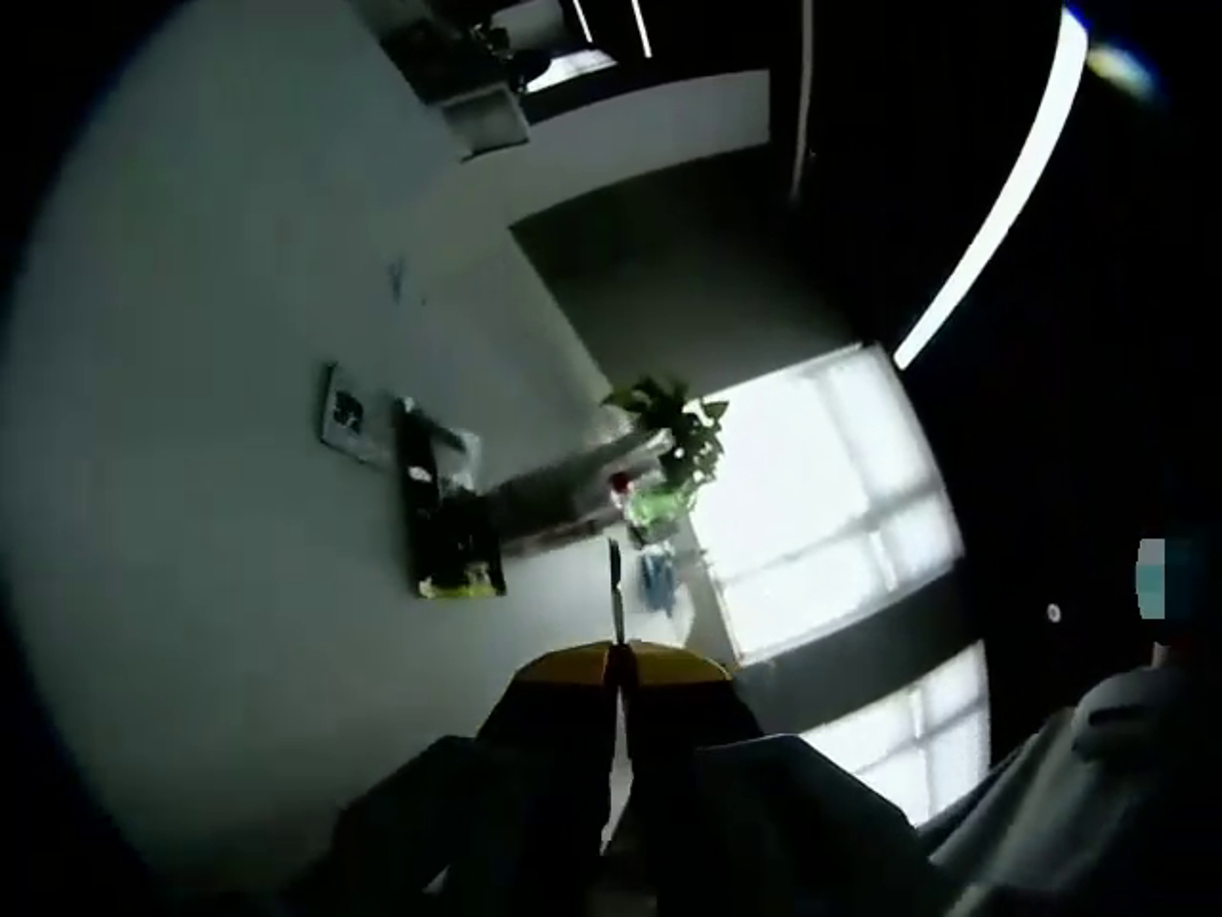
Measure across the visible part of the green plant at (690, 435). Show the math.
Physical size ≈ 33.4 cm
Edges: (646, 377), (715, 468)
Size in the image = sqrt((715 - 646)^2 + (468 - 377)^2) = 114 px
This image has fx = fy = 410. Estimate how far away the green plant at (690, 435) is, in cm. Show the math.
Depth = focal length * physical size / size in the image = 410 * 33.4 / 114 = 120.1 cm
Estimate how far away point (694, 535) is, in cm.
250.1
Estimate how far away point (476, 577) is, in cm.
29.7
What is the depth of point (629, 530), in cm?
105.5
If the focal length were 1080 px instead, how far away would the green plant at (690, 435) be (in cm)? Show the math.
Depth = focal length * physical size / size in the image = 1080 * 33.4 / 114 = 316.4 cm
